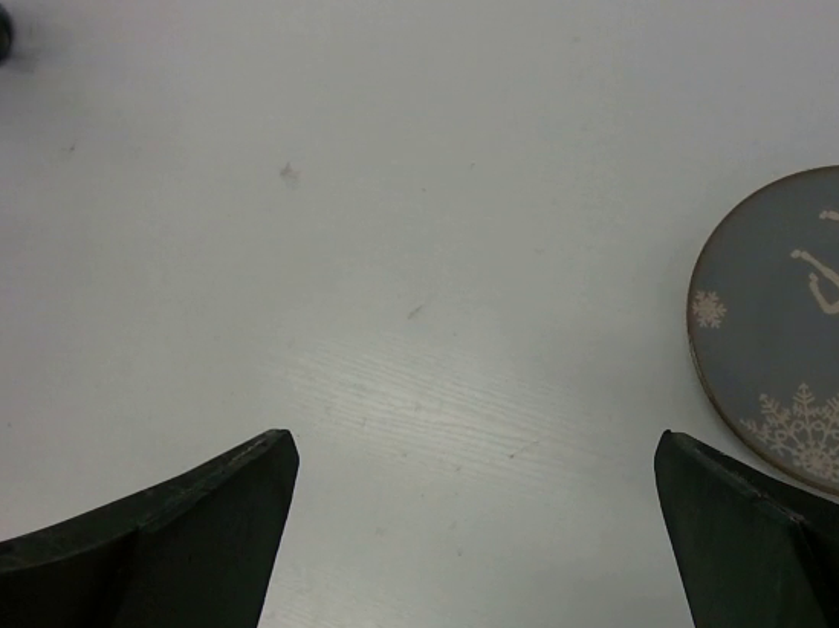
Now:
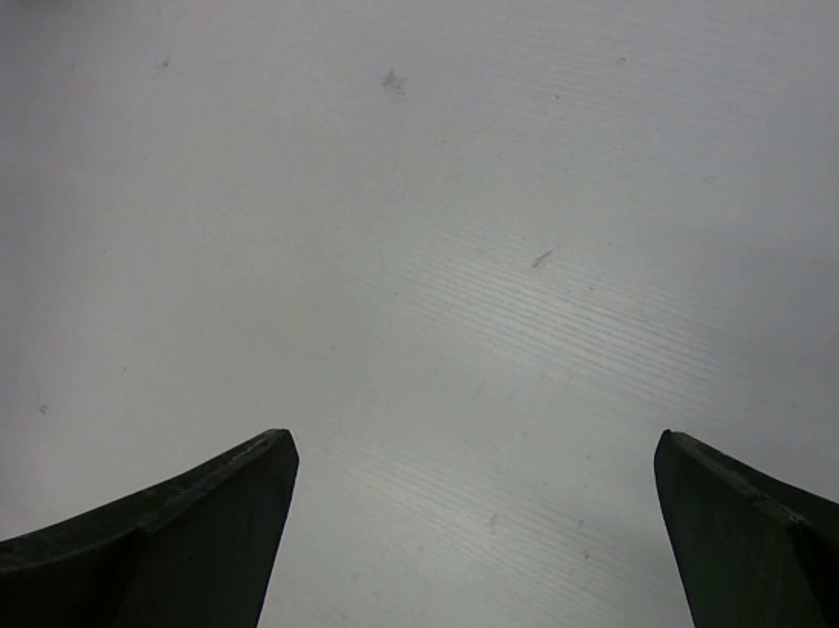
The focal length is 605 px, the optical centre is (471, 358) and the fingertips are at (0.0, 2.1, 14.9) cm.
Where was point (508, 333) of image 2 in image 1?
[388, 372]
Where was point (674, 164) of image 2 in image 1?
[513, 240]
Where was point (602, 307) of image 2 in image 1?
[464, 349]
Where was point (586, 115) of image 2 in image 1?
[444, 203]
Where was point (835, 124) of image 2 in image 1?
[621, 214]
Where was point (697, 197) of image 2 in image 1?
[531, 265]
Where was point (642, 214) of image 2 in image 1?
[491, 277]
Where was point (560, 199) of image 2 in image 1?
[427, 266]
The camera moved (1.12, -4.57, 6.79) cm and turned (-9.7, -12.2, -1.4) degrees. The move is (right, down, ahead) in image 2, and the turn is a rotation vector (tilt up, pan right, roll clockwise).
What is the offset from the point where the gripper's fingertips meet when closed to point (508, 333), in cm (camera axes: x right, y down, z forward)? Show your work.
Match in image 1: (388, 372)
Lens distortion: small
With the camera's turn undone = (388, 372) rotated by (9.7, 12.2, 1.4) degrees = (518, 268)
Parallax in y = 268 - 333 = -65 px
Pixels from centre = 268 - 358 = -90 px
Depth = (focal length * move down - pixels from centre * move ahead) / parallax = (605 * (-4.57) - (-90) * 6.79) / (-65) = (-2764.85 - (-611.1)) / (-65) = -2153.75 / (-65) = 33.1 cm
Right of the camera = (x - centre x) * depth / focal length = (508 - 471) * 33.1 / 605 = 2.0 cm
Down from the camera = (y - centre y) * depth / focal length = (333 - 358) * 33.1 / 605 = -1.4 cm
Offset = (right, down, depth) - fingertips = (2.0, -1.4, 33.1) - (0.0, 2.1, 14.9) = (2.0, -3.5, 18.2) cm
Would the fingertips close on that exact spot? no
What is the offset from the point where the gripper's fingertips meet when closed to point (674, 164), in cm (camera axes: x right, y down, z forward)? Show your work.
Match in image 1: (513, 240)
Lens distortion: small, but the shift is too small to rely on once the turn is undone
Depth: about 31.8 cm
Right of the camera: about 10.8 cm
Down from the camera: about -10.3 cm
Offset = (right, down, depth) - fingertips = (10.8, -10.3, 31.8) - (0.0, 2.1, 14.9) = (10.8, -12.4, 16.9) cm
Would the fingertips close on that exact spot? no
